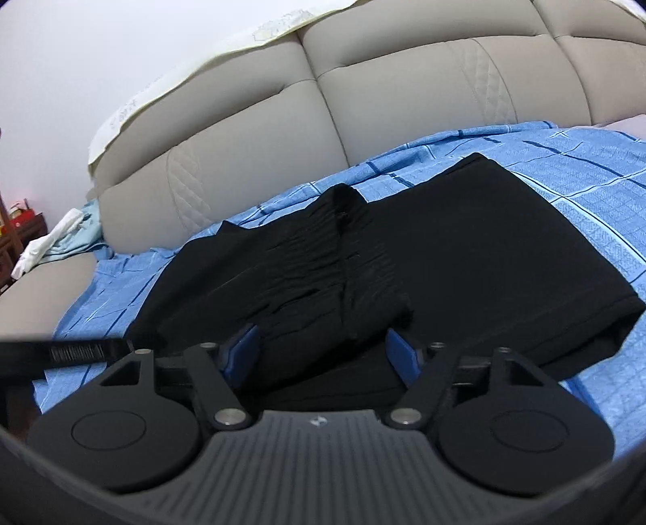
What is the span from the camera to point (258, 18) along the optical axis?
2.008ft

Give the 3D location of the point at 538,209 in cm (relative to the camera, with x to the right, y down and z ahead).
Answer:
(16.6, -3.2, 18.3)

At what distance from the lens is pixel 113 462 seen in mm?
34

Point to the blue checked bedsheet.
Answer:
(586, 170)

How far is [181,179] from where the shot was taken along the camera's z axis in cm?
60.6

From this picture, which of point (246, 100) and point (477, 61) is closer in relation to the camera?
point (477, 61)

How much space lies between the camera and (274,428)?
0.170 feet

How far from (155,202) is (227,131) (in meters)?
0.238

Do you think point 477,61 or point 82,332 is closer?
point 82,332

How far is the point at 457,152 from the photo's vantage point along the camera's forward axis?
44.9cm

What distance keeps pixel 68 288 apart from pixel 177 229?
1.077 feet

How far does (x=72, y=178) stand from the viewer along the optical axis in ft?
3.271

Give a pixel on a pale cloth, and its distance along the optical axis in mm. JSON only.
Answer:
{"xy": [176, 78], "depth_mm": 590}

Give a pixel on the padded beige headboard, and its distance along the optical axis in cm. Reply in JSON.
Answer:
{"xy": [404, 81], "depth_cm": 51.4}

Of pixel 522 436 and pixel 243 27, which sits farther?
pixel 243 27

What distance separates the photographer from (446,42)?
0.489m

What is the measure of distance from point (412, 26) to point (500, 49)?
0.664ft

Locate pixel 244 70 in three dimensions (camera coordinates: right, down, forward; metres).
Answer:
(-0.166, -0.404, 0.572)

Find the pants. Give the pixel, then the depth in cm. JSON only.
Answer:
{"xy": [404, 259], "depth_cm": 18.8}

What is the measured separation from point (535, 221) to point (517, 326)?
0.348ft

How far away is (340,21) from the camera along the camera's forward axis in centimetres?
52.5
